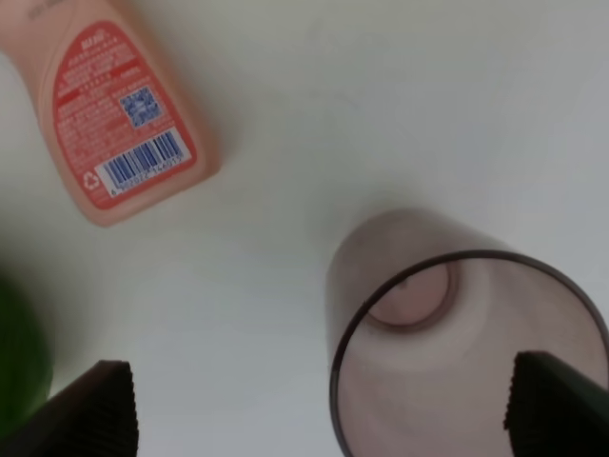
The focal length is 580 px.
To keep a tool well away from the bottle at (129,142), on which side of the green fruit at (26,366) should it wait, right or left in the image? Answer: left
Were the bottle at (129,142) and the green fruit at (26,366) swapped, would the camera then see the green fruit at (26,366) to the left or right of the bottle at (129,142)? Answer: right
Cropping slivers off the image's upper edge, which object is lost sooner, the green fruit at (26,366) or the bottle at (129,142)? Answer: the bottle
